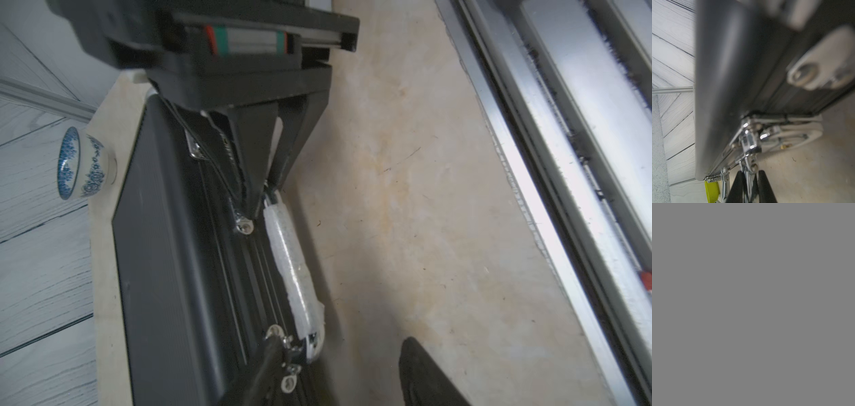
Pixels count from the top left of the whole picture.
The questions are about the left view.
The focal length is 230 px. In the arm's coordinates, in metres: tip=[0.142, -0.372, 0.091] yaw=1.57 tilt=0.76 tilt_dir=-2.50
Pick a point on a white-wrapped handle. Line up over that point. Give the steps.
White-wrapped handle: pixel (293, 267)
Going straight down, the gripper lands at: (390, 300)
Offset right in the picture ≈ -0.037 m
Offset up in the picture ≈ 0.026 m
Picture right, in the arm's axes = (cos(yaw), sin(yaw)) = (cos(1.57), sin(1.57)) = (0.001, 1.000)
Picture up, in the arm's axes = (-sin(yaw), cos(yaw)) = (-1.000, 0.001)
Move = offset right * picture right + offset up * picture up = -0.037 * (0.001, 1.000) + 0.026 * (-1.000, 0.001) = (-0.026, -0.037) m
Goal = tip + move = (0.142, -0.372) + (-0.026, -0.037) = (0.116, -0.409) m
Length of the move = sqrt((-0.026)^2 + (-0.037)^2) = 0.045 m
Lined up before the move (within 0.02 m)? 0.045 >= 0.02, so no
